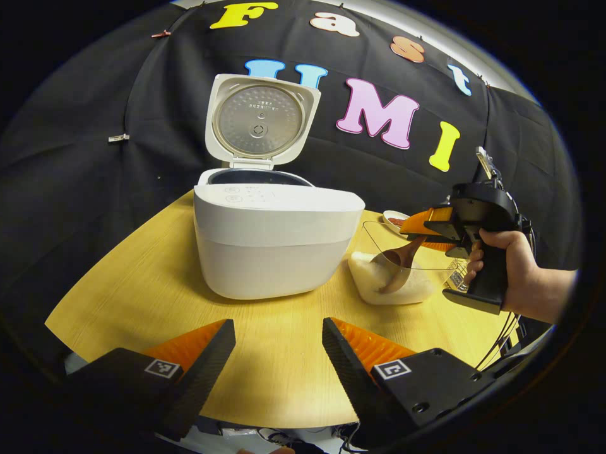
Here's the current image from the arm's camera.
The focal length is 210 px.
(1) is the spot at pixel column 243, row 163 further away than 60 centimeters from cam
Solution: nope
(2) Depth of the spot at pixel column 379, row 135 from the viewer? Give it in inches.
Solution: Maybe 28.3 inches.
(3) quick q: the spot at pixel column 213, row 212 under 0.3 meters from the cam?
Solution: yep
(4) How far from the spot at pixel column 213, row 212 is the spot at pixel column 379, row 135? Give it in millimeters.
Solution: 795 millimeters or so.
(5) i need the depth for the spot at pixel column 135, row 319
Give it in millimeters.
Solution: The spot at pixel column 135, row 319 sits about 180 millimeters away.
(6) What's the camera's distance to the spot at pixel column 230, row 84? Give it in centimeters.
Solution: That's 28.7 centimeters.
